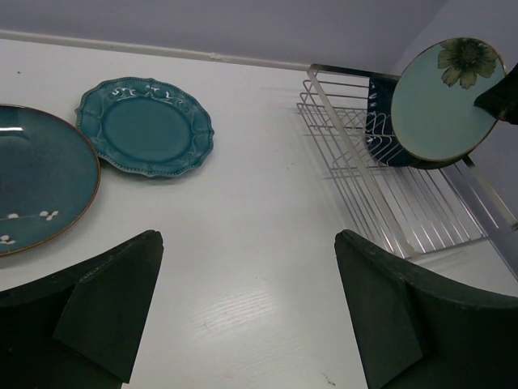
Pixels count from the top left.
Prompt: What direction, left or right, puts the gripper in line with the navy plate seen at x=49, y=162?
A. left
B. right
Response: A

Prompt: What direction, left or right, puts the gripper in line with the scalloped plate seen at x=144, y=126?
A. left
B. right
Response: A

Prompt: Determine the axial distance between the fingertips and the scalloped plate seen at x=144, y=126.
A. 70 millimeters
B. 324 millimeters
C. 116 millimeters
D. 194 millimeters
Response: B

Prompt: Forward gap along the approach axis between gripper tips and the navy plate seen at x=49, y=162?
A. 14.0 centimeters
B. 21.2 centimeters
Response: B

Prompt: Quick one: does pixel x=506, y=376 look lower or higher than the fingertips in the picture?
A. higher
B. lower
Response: B

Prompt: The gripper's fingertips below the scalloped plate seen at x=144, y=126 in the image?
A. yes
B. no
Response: A

